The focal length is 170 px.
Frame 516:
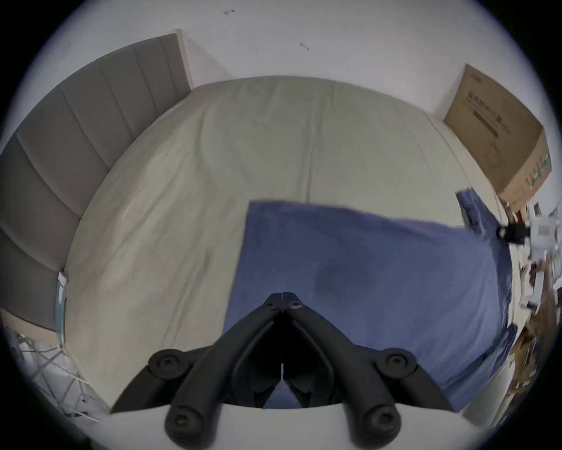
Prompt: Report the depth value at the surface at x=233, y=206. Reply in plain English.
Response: The camera is 20.8 cm from the surface at x=233, y=206.

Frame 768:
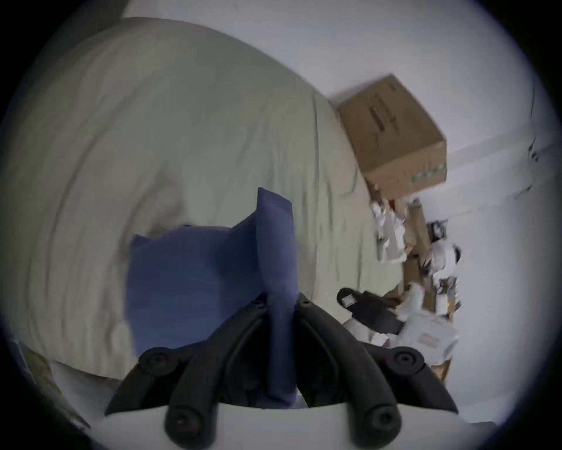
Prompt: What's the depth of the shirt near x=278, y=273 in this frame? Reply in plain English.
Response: I'd say 9.6 cm.

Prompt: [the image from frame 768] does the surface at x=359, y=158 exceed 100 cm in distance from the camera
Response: No.

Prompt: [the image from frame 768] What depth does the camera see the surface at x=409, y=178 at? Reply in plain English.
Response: I'd estimate 75.4 cm.

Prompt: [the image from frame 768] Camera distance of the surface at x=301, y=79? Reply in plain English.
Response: Approximately 65.1 cm.

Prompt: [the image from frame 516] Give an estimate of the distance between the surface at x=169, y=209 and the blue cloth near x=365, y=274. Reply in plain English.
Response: Estimated: 27.0 cm.

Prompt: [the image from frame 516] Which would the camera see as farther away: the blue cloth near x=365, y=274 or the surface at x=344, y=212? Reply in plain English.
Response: The surface at x=344, y=212, by depth.

